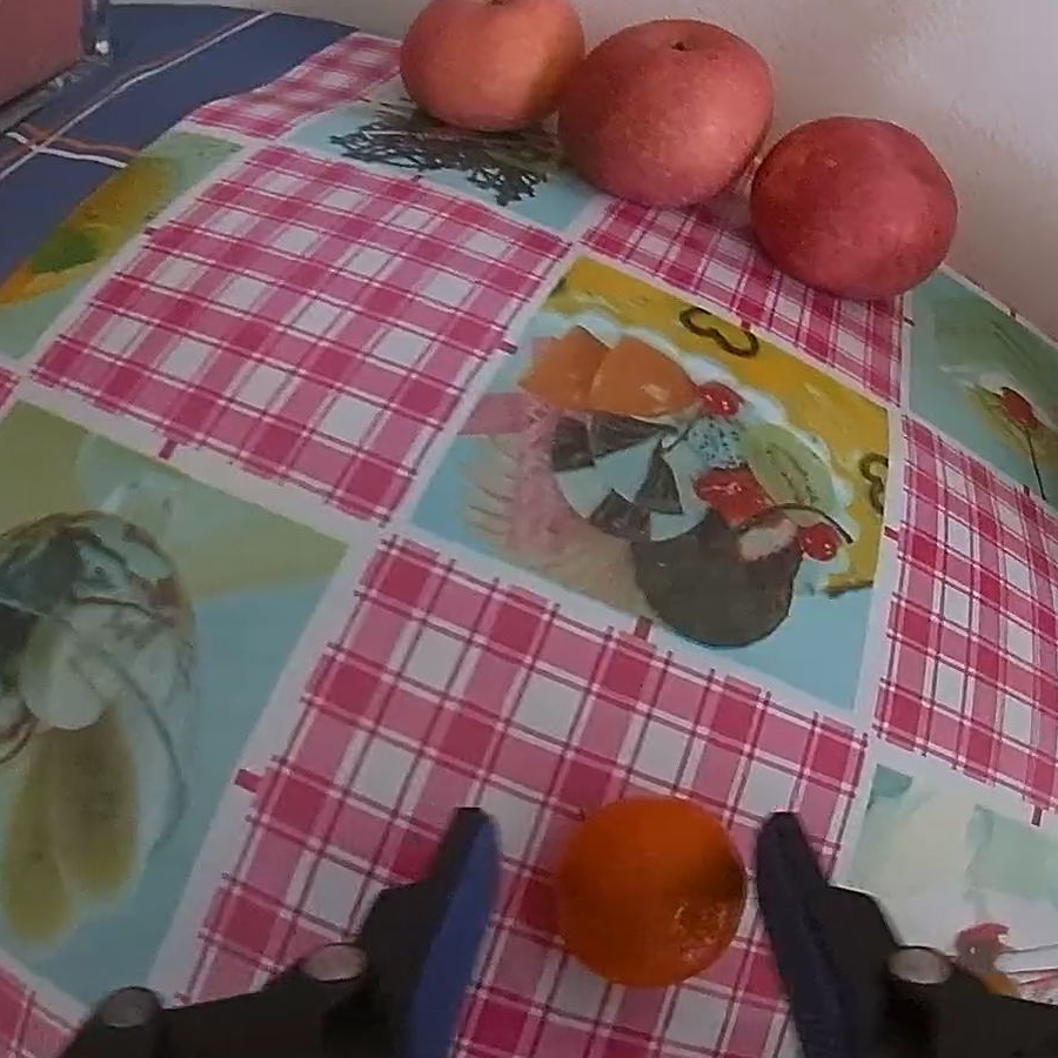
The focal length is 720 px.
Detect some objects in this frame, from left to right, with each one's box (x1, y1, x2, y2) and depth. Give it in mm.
- orange fruit: [518, 324, 608, 411]; 182 mm
- orange fruit: [554, 798, 746, 987]; 114 mm
- red apple: [560, 19, 774, 207]; 192 mm
- orange fruit: [588, 337, 697, 420]; 188 mm
- red apple: [750, 116, 957, 299]; 201 mm

